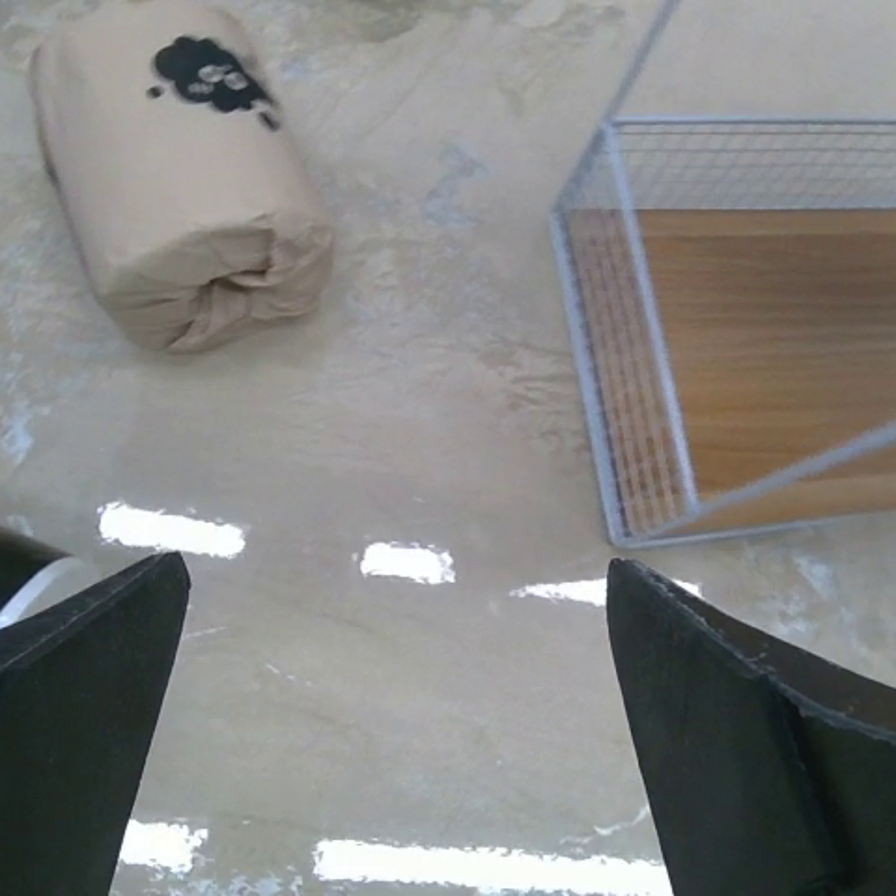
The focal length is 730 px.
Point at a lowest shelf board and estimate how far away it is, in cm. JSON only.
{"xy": [818, 327], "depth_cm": 42.1}
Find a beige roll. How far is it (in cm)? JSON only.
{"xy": [195, 213], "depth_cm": 28.1}
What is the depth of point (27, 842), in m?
0.09
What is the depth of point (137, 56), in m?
0.29
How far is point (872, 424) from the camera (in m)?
0.41
